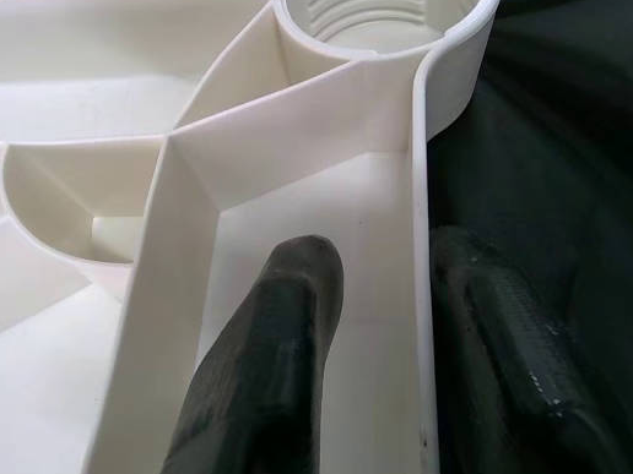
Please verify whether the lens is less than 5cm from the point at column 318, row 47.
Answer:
no
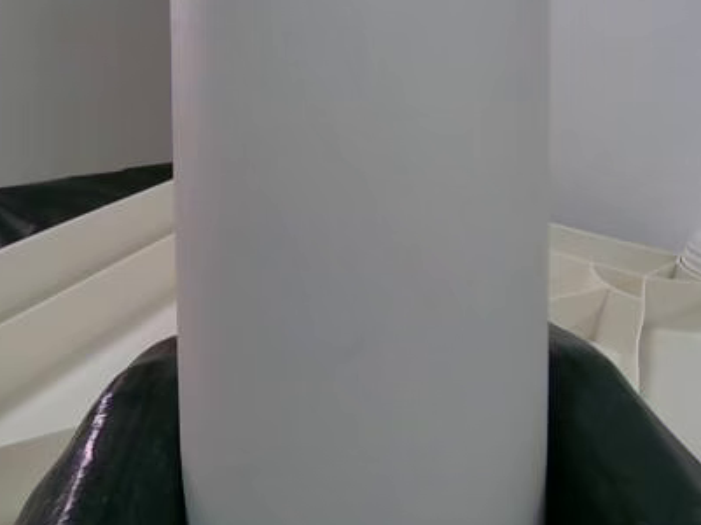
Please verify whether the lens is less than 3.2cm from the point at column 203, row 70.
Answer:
no
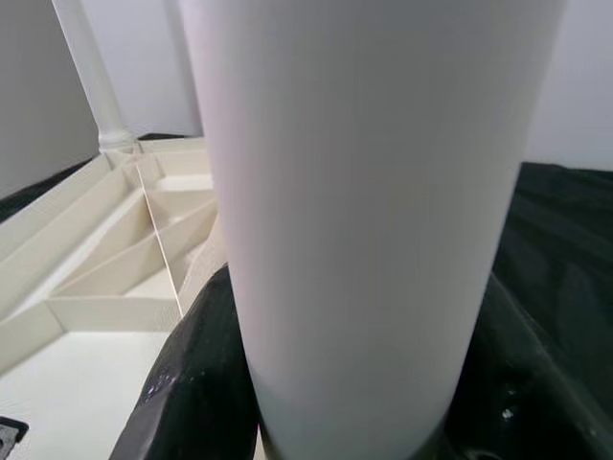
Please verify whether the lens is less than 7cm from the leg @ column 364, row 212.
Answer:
yes
